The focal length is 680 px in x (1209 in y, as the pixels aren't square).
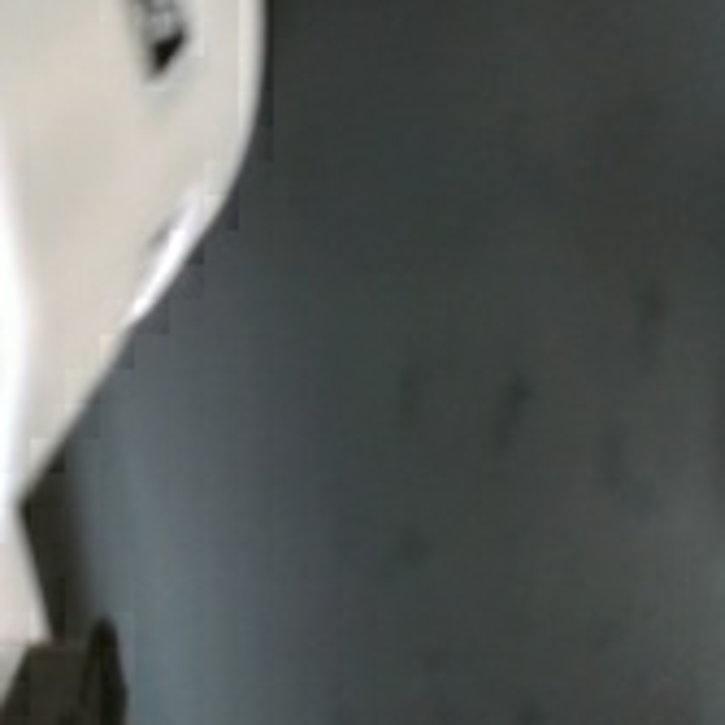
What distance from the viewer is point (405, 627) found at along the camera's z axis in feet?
0.709

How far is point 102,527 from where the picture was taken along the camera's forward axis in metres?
0.208

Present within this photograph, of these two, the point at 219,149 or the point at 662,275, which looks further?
the point at 662,275

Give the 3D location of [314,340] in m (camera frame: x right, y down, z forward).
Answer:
(-0.013, -0.003, 0.192)

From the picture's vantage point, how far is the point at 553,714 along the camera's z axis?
0.224m

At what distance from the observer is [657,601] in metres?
0.212

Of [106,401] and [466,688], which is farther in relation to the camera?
[466,688]

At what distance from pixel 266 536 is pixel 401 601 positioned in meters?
0.043

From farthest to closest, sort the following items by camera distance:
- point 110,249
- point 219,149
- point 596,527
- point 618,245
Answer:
point 596,527, point 618,245, point 219,149, point 110,249

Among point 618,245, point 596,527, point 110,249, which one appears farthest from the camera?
point 596,527

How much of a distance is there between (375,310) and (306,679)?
0.248 feet

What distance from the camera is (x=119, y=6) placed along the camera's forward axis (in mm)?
108

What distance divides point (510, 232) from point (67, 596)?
5.75 inches

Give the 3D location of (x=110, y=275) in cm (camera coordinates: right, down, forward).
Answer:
(-3.8, -0.8, 10.6)

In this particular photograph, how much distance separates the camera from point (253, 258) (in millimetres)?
187

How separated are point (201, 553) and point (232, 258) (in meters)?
0.055

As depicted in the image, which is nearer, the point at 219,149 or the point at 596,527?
the point at 219,149

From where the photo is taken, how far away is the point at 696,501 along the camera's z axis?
203mm

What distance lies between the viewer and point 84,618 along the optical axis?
8.51 inches

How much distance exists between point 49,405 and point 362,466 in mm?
116

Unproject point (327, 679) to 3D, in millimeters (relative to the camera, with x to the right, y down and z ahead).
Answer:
(-11, 57, 222)

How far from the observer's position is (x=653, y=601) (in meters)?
0.212
